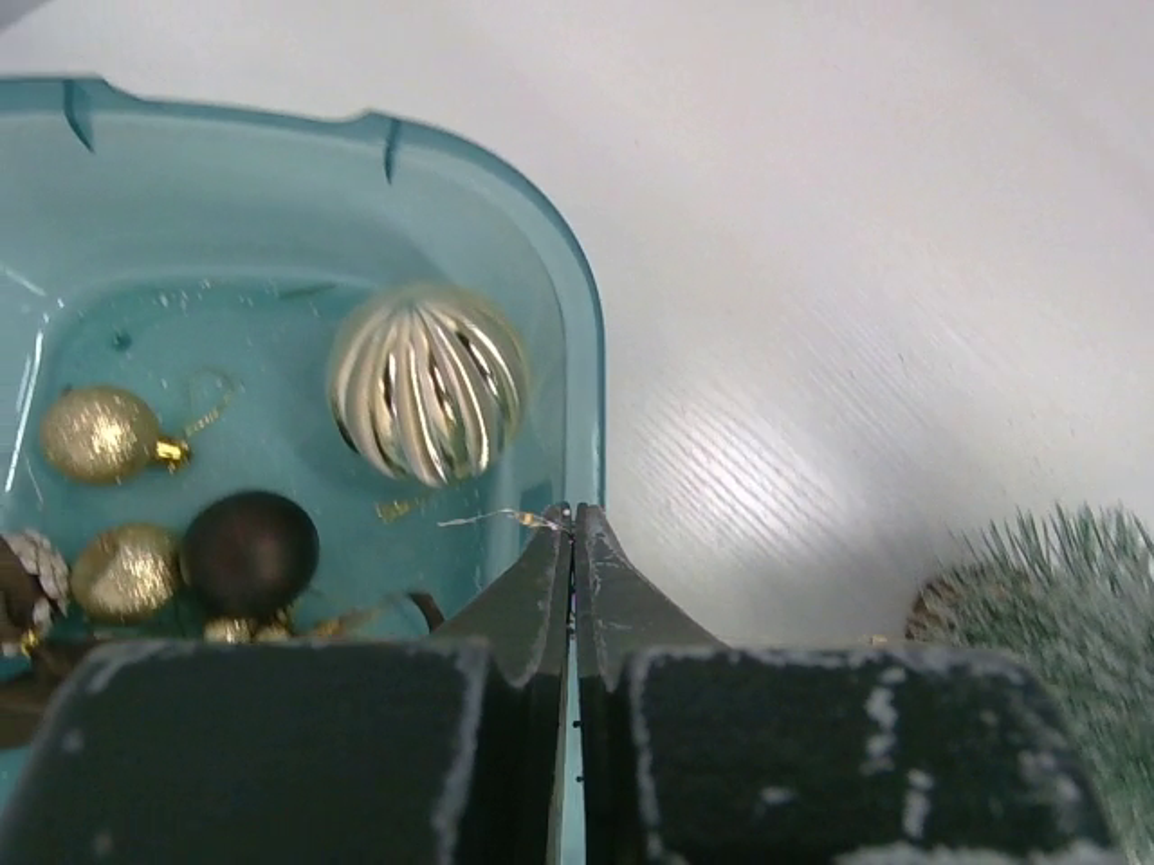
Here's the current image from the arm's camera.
In reality, the larger of the dark bauble at pixel (249, 550) and the striped gold bauble at pixel (430, 382) is the striped gold bauble.
If the dark bauble at pixel (249, 550) were picked up and set down at the striped gold bauble at pixel (430, 382), it would have traveled across the image to the right.
The vertical direction in the picture that takes the dark bauble at pixel (249, 550) to the striped gold bauble at pixel (430, 382) is up.
